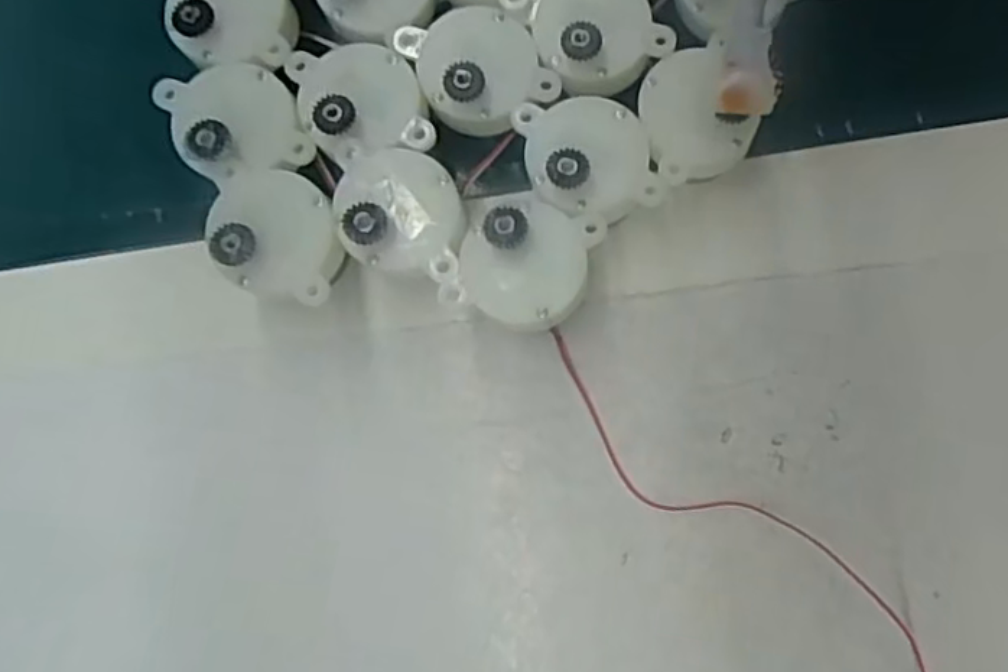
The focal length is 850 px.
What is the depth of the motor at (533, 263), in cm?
22.3
